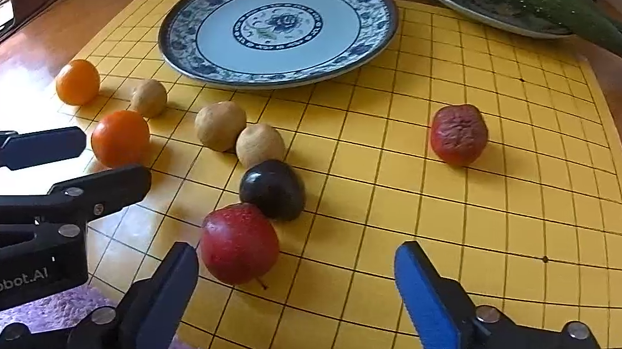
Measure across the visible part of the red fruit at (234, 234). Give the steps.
Real size ~ 2.9 cm
Endpoints: (225, 207), (250, 279)
Size in pixels = sqrt((250 - 225)**2 + (279 - 207)**2) = 76 px
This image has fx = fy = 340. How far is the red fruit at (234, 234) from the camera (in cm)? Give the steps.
Distance = focal length * real size / size in pixels = 340 * 2.9 / 76 = 13.0 cm
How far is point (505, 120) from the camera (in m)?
0.180
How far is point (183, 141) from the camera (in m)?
0.185
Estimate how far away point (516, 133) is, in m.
0.173
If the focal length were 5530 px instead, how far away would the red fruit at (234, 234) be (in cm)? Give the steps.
Distance = focal length * real size / size in pixels = 5530 * 2.9 / 76 = 211.0 cm
